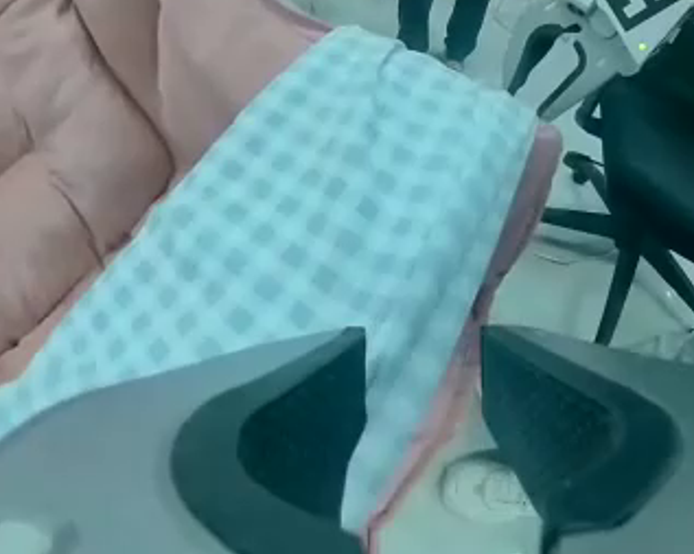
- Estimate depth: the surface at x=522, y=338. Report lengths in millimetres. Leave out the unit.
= 89
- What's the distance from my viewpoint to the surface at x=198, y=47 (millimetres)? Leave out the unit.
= 238
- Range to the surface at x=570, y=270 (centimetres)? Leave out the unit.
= 78.2
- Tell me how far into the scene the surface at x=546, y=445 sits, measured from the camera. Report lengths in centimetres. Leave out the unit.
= 7.7
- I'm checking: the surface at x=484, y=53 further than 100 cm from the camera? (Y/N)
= Y.
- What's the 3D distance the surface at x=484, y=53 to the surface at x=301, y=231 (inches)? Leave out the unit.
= 67.5
